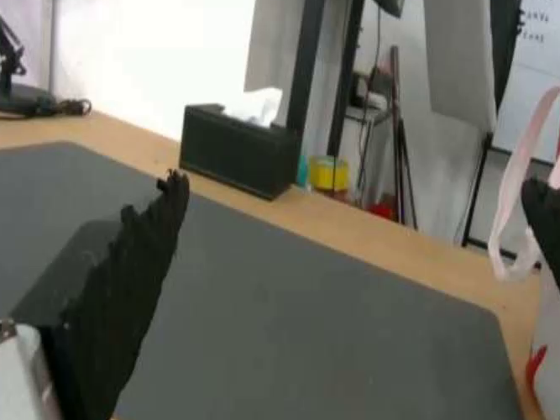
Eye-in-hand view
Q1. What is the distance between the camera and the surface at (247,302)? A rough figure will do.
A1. 475 millimeters.

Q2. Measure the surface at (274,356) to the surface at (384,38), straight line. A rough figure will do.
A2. 2930 millimeters.

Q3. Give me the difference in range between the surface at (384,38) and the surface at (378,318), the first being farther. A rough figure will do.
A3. 2507 millimeters.

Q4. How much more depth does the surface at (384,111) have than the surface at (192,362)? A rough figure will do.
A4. 2075 millimeters.

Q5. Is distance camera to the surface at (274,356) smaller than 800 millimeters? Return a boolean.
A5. True

